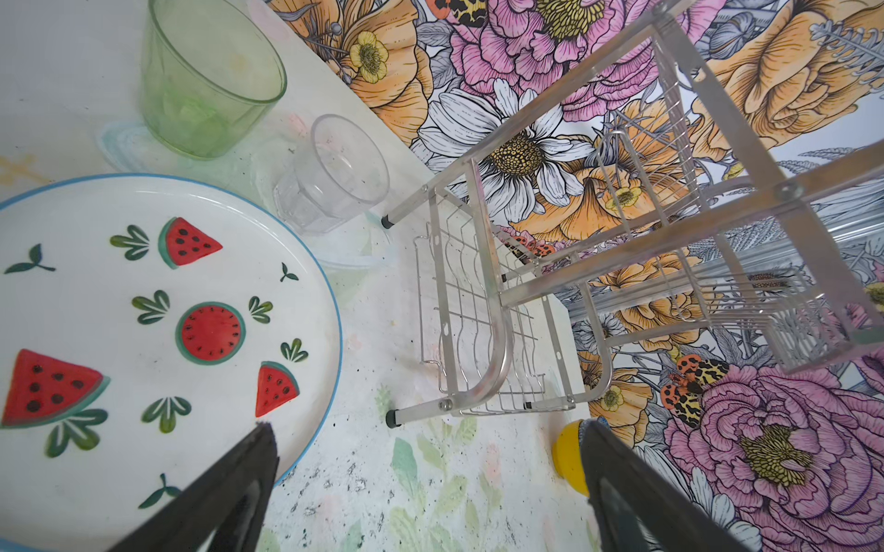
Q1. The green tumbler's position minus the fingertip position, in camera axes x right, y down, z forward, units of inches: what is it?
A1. [-5.6, -6.3, 4.0]

